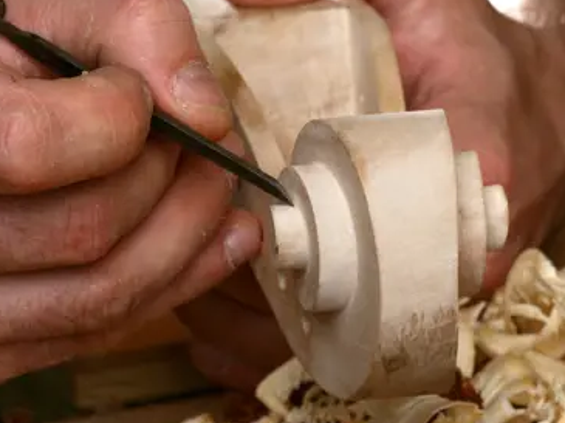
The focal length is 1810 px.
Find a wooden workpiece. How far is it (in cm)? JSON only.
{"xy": [356, 197], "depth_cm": 39.3}
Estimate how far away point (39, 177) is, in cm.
36.1
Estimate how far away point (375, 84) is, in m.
0.46
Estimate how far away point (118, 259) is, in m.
0.39
